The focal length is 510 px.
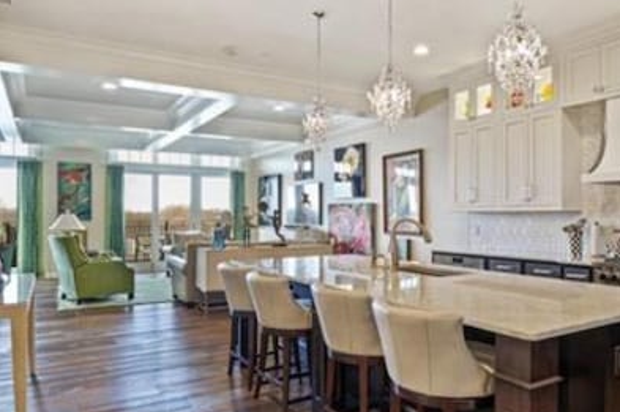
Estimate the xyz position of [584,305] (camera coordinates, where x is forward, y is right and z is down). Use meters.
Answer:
(2.21, 1.23, 0.45)

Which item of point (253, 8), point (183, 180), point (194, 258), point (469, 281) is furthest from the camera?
point (183, 180)

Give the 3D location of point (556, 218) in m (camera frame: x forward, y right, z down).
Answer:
(5.12, 2.55, 0.13)

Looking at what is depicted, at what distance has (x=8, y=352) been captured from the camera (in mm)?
5256

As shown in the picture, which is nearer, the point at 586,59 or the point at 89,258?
the point at 586,59

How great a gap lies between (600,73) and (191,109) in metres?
5.83

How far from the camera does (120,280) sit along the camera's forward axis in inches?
313

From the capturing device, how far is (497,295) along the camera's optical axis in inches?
100

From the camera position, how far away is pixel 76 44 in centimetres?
514

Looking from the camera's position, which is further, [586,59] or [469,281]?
[586,59]

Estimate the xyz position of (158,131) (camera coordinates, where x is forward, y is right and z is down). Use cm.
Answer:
(917, -259, -128)

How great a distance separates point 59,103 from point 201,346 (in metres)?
5.02

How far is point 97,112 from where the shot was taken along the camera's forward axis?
28.0ft

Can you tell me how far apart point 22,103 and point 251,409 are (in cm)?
665

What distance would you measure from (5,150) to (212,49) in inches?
325

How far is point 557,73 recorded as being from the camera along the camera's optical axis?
4.75 meters

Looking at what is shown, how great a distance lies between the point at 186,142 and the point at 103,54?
22.4 feet

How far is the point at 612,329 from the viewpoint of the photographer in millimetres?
2009

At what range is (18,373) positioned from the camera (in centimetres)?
296

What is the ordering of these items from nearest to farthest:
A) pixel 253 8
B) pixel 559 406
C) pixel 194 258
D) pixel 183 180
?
pixel 559 406 → pixel 253 8 → pixel 194 258 → pixel 183 180

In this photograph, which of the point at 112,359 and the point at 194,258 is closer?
the point at 112,359

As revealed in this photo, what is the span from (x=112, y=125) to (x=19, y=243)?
15.0ft

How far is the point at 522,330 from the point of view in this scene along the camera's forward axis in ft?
5.96
